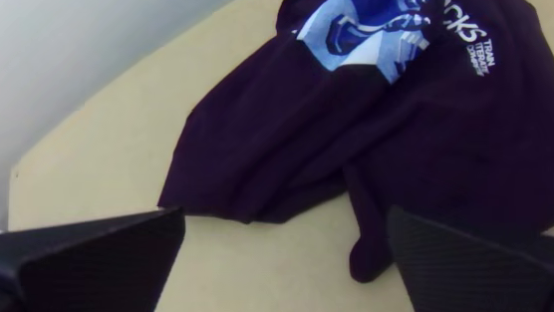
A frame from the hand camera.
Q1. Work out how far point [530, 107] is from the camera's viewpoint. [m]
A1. About 0.223 m.

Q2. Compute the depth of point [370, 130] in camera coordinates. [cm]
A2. Close to 25.8 cm.

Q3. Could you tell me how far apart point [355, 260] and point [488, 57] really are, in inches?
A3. Straight line: 7.9 in.

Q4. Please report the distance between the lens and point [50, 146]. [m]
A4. 0.446 m from the camera.

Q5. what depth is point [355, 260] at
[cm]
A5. 22.9 cm from the camera.

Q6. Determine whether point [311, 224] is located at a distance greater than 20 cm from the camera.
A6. yes

